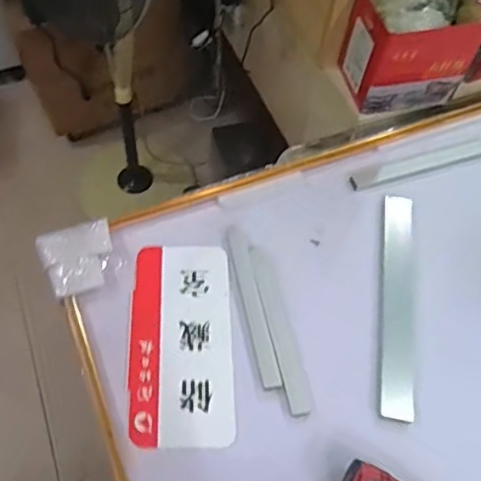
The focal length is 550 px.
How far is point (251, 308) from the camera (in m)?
0.80
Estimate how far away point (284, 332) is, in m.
0.77
